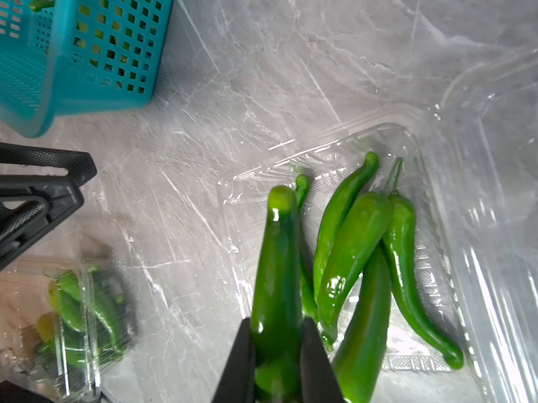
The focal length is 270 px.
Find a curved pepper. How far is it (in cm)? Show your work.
Location: (367, 220)
Edge pixels: (320, 320), (379, 193)
Size in pixels = √((379 - 320)² + (320 - 193)²) = 140 px
Actual size ≈ 8.7 cm
Distance = focal length × actual size / size in pixels = 270 × 8.7 / 140 = 16.8 cm
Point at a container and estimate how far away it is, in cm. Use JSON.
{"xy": [536, 177], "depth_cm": 15.1}
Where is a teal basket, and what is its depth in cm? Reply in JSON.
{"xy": [71, 59], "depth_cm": 19.2}
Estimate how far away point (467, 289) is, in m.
0.168
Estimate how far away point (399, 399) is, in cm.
18.9
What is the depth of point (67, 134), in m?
0.366
